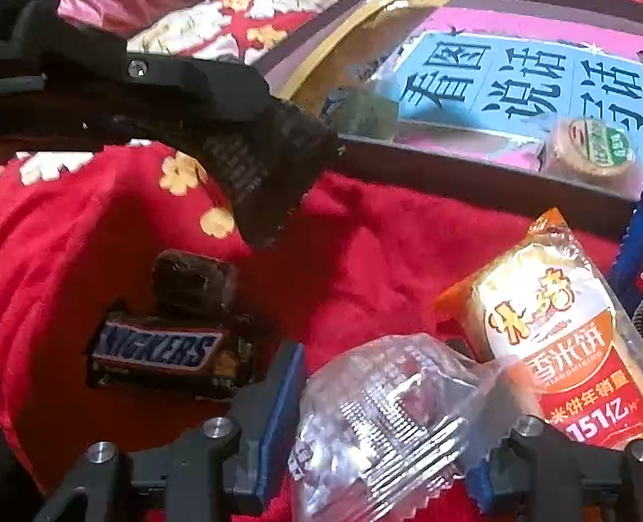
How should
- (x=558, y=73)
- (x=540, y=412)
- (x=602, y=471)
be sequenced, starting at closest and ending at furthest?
1. (x=602, y=471)
2. (x=540, y=412)
3. (x=558, y=73)

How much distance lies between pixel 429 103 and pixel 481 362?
0.478ft

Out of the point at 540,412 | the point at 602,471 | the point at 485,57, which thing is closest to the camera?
the point at 602,471

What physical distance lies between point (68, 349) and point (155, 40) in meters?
0.32

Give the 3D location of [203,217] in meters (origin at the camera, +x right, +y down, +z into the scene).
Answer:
(-0.058, -0.021, 0.191)

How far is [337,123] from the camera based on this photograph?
7.30 inches

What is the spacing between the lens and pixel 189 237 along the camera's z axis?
0.605ft

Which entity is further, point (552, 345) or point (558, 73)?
point (558, 73)

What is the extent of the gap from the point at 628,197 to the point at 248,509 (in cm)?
13.1

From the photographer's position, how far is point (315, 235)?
156 millimetres

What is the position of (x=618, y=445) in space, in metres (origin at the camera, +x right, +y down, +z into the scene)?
(0.069, 0.046, 0.069)

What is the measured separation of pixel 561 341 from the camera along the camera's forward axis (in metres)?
0.09

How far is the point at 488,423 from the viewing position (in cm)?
7.9

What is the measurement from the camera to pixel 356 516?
0.256 feet

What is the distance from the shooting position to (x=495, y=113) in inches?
6.98

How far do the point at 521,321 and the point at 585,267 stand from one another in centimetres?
2.5

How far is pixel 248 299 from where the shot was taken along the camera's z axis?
0.512 ft

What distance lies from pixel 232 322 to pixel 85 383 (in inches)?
2.75

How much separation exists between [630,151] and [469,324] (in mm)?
90

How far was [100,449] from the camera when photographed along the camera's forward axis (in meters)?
0.07

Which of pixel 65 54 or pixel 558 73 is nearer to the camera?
pixel 65 54

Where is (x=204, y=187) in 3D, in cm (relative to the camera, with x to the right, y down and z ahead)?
(-6.1, -3.7, 19.9)

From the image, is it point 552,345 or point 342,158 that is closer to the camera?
point 552,345
